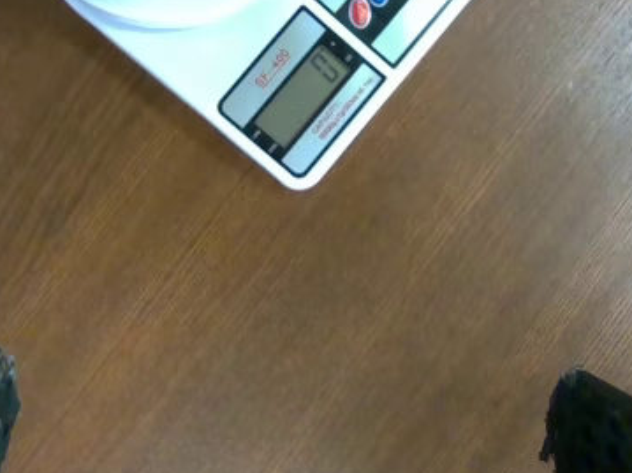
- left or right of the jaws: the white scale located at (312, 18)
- For the white scale located at (312, 18), it's right.
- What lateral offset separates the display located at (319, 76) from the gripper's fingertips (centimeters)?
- 1.4 centimeters to the right, approximately.
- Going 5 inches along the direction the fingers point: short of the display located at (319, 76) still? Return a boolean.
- True
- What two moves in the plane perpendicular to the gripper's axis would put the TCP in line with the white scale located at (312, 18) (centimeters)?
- The alignment correction needed for the white scale located at (312, 18) in gripper coordinates is 1.0 centimeters to the right and 2.6 centimeters up.
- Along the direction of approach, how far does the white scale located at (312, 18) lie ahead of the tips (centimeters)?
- The white scale located at (312, 18) is 22.3 centimeters ahead.
